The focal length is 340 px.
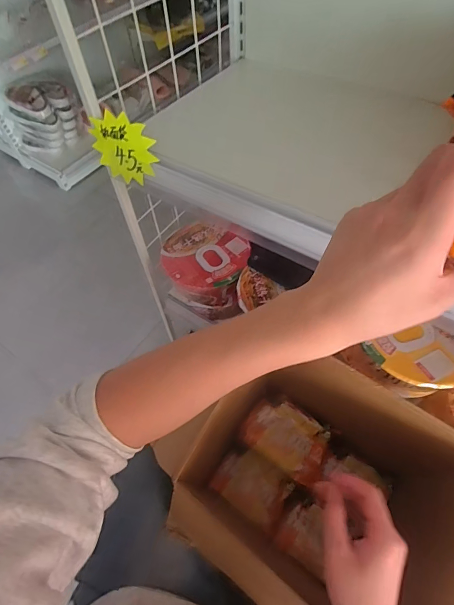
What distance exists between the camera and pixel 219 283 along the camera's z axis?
0.592 m

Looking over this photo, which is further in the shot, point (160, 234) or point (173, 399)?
point (160, 234)

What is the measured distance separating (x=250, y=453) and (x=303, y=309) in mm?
534

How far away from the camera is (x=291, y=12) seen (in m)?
0.571

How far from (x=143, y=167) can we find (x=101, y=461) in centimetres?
34.0

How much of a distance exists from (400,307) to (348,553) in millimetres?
236

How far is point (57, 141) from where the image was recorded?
5.524 ft

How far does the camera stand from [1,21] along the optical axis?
4.646 feet

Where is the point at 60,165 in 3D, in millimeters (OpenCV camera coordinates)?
(-892, -735, 1829)

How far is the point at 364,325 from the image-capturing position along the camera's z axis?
219mm

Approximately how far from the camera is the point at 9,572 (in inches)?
6.71

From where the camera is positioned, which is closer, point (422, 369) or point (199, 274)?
point (422, 369)

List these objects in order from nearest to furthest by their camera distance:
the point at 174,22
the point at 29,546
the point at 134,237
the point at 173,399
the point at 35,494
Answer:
the point at 29,546 < the point at 35,494 < the point at 173,399 < the point at 134,237 < the point at 174,22

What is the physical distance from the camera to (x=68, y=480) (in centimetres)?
22.6

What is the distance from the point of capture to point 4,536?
0.185 meters

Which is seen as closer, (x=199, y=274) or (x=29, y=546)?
(x=29, y=546)

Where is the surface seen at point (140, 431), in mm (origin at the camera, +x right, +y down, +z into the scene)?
(-68, 101, 267)

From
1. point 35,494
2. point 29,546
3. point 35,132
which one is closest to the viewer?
point 29,546

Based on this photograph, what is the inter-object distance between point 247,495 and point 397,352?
39.0 cm

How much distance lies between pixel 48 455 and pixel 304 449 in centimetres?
50.5

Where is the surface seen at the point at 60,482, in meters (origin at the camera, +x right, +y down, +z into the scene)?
(-0.108, 0.117, 0.221)

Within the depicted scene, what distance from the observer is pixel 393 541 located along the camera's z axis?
0.300 meters

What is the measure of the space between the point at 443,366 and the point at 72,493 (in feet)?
1.383
